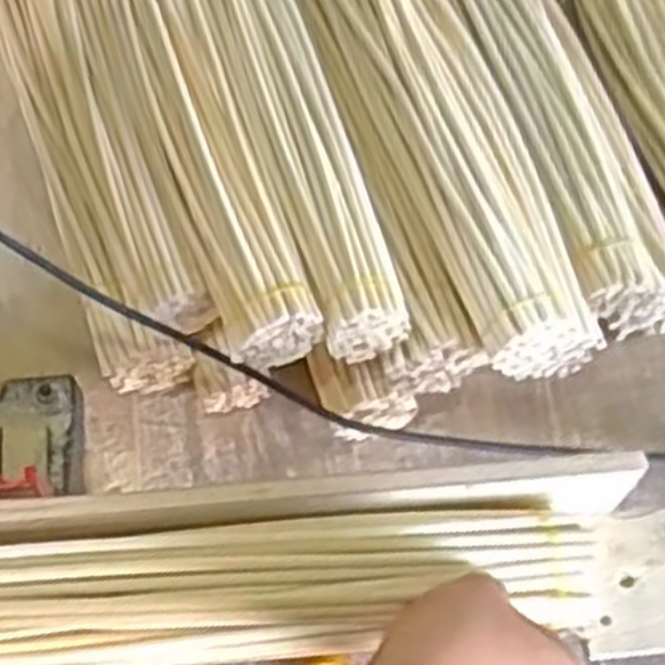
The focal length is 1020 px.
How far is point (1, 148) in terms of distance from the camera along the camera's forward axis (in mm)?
906

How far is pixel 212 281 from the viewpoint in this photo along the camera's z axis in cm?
67.4

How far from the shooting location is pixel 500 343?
2.091 feet

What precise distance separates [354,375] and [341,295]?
6.8 cm

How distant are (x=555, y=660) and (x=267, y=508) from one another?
0.521 ft

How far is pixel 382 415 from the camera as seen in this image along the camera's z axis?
2.358ft

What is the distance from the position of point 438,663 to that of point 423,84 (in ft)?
1.52

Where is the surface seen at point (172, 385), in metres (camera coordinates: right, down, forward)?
(-0.119, 0.039, 0.740)

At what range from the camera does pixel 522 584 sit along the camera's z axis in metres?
0.51

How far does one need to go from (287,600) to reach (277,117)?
0.36m

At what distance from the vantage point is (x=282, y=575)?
1.616 ft

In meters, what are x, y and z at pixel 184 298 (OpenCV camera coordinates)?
(-0.098, -0.021, 0.660)

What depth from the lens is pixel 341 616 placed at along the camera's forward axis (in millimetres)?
497

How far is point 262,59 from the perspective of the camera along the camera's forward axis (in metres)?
0.74

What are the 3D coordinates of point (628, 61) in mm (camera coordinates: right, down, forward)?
(231, -214, 880)

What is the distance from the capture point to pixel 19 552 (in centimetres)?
47.6
